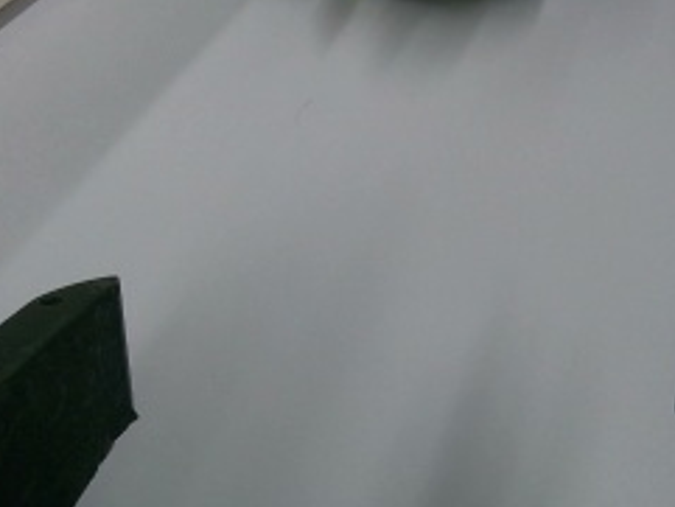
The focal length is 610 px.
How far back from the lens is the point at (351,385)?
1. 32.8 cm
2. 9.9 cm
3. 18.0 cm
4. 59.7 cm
3
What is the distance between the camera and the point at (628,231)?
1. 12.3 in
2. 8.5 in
2
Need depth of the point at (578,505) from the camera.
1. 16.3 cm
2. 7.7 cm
1
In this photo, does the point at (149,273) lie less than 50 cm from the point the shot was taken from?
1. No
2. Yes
2
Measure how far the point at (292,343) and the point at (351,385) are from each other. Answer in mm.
22 mm
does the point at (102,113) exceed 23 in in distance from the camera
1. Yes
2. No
2
